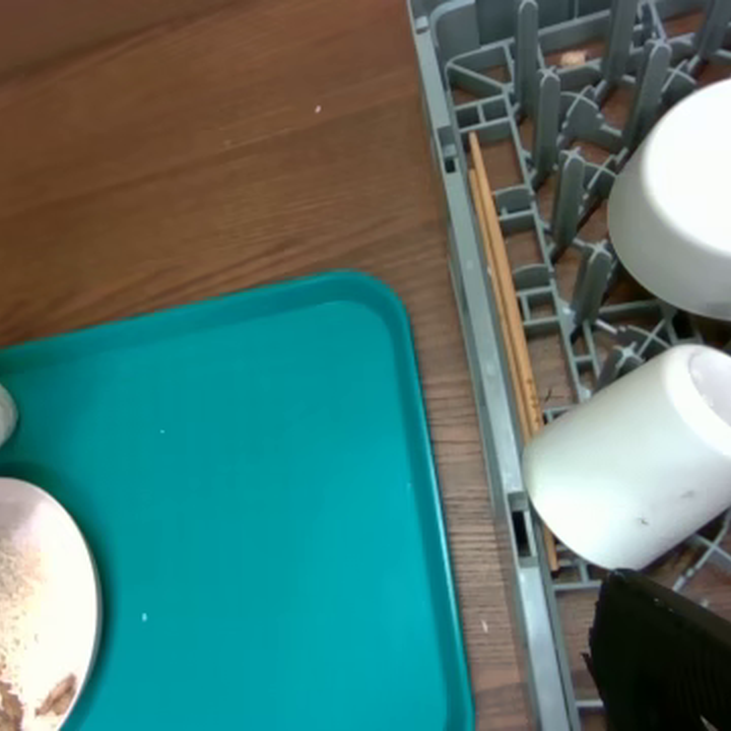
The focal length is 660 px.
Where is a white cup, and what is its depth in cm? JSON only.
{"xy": [642, 463], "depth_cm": 25.5}
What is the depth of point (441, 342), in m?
0.40
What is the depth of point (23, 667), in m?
0.41
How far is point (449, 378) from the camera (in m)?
0.40
